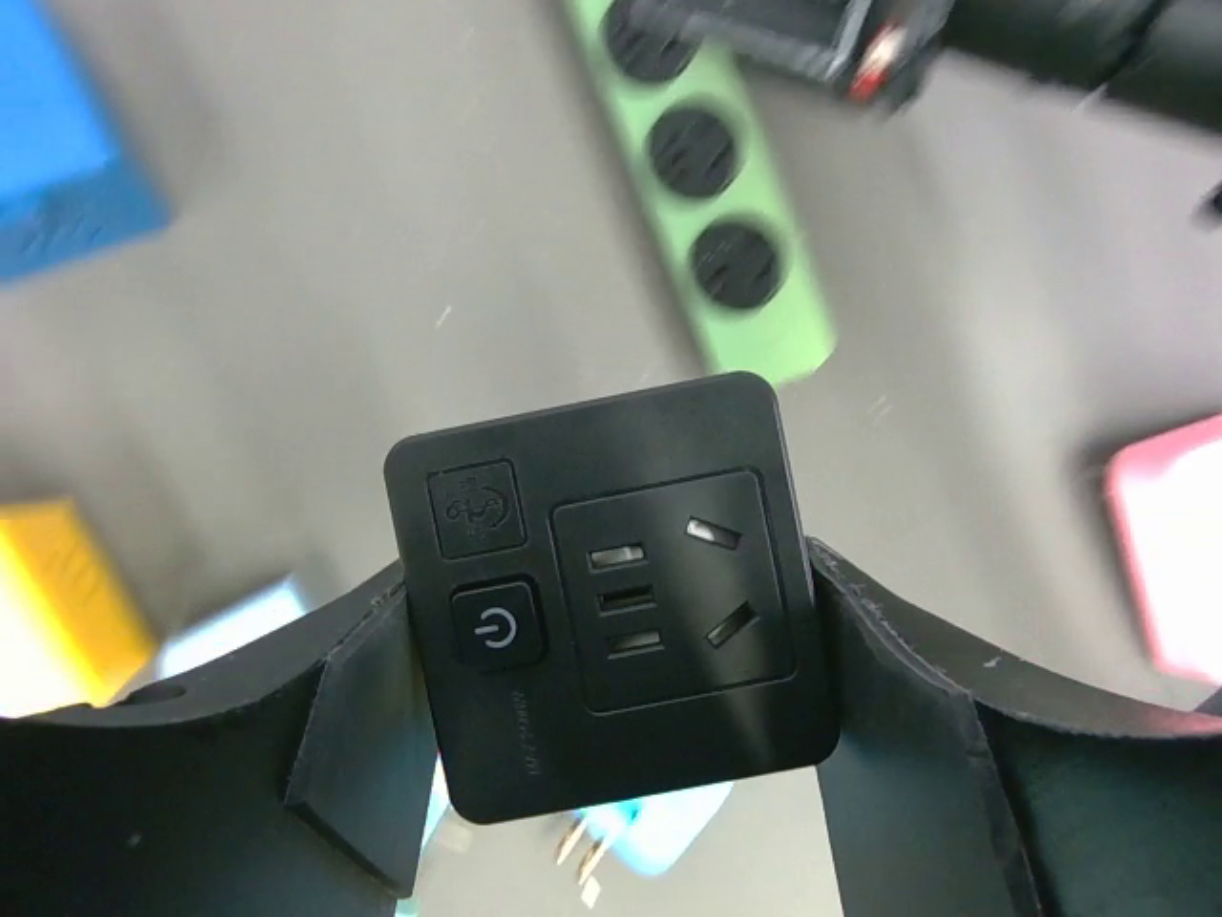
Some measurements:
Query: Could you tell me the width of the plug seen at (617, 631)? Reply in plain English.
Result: Edge to edge, the plug seen at (617, 631) spans 57 mm.
